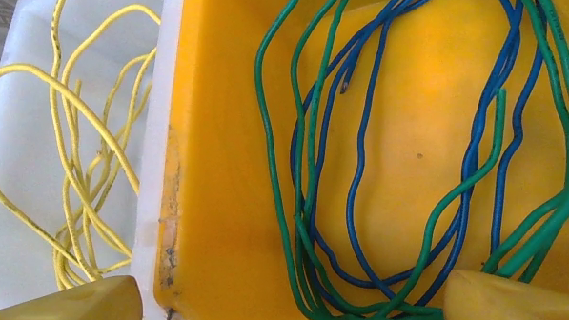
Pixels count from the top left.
The gripper's remaining advance to be level with the yellow bin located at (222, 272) is 1.9 cm.
The yellow bin lies to the gripper's left.
